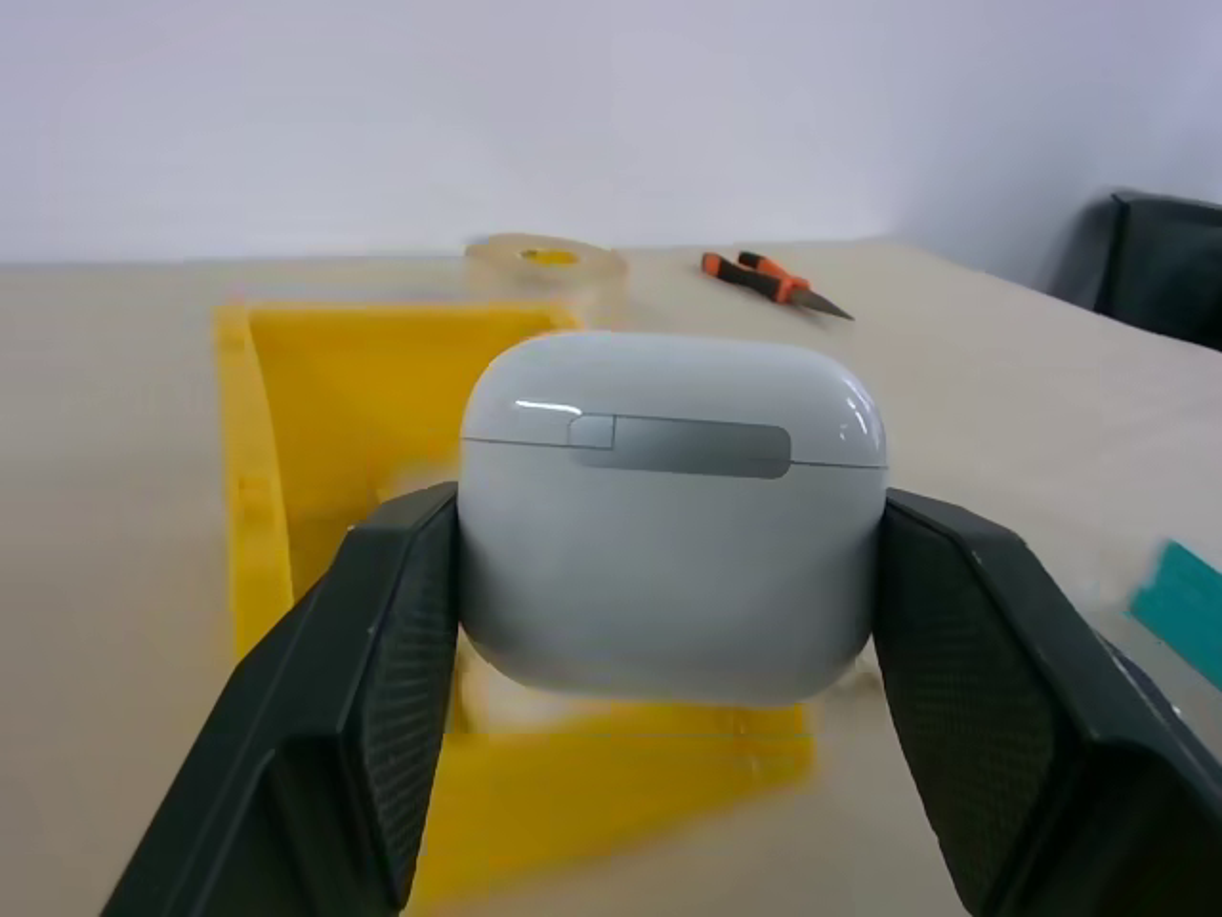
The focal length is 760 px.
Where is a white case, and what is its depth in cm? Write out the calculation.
Position in the image: (669, 507)
Endpoints: (459, 506), (876, 530)
Size in the image = sqrt((876 - 459)^2 + (530 - 506)^2) = 418 px
Physical size: about 4.9 cm
Distance from the camera = focal length * physical size / size in the image = 760 * 4.9 / 418 = 8.9 cm
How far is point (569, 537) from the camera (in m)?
0.09
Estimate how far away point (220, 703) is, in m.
0.06
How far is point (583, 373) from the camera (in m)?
0.09
